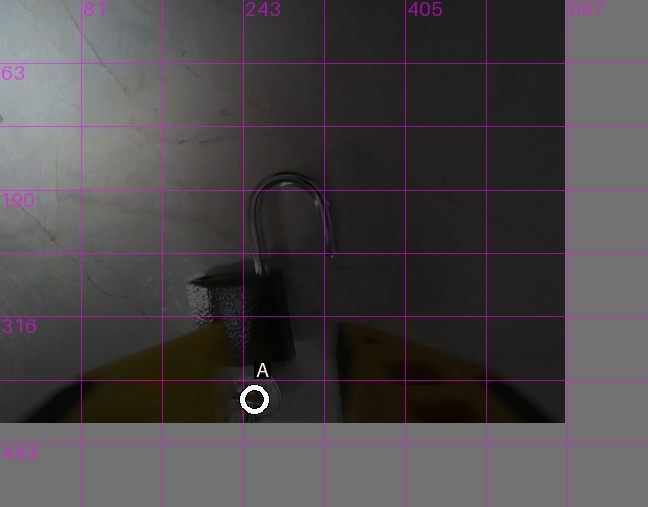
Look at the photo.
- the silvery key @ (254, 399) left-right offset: left 10mm
